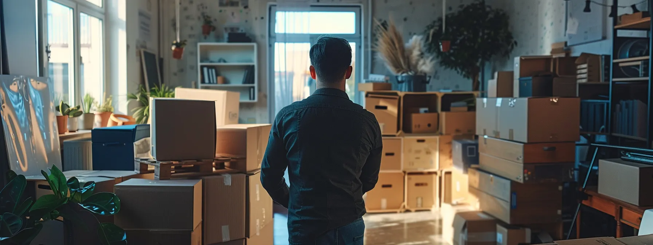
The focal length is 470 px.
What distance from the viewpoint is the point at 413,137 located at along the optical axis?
516 centimetres

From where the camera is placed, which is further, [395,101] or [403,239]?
[395,101]

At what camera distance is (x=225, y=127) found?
285cm

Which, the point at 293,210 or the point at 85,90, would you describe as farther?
the point at 85,90

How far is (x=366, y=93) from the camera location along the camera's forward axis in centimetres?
515

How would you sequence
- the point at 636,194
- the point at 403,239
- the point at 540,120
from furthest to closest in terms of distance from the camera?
1. the point at 403,239
2. the point at 540,120
3. the point at 636,194

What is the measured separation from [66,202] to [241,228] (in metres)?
0.90

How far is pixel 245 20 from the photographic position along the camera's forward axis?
609 centimetres

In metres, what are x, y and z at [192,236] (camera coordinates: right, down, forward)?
(-0.66, 0.56, 2.35)

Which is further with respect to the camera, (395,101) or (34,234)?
(395,101)

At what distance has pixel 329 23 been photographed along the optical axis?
623 centimetres

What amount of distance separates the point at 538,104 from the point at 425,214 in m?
2.15

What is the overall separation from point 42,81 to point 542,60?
3.52 metres

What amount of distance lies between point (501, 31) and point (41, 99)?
15.4 feet

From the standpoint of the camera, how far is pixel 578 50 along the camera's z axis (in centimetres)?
447

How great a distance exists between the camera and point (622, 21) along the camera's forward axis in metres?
3.42

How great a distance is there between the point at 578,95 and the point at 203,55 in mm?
4251

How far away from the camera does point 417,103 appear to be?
5.73 meters

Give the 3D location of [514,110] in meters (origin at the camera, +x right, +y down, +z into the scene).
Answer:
(1.33, -0.09, 3.35)

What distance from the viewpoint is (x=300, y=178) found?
4.89ft

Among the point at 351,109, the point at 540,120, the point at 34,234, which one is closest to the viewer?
the point at 351,109

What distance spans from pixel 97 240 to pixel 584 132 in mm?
3607

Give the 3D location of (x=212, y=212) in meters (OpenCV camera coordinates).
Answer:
(-0.62, 0.49, 2.58)
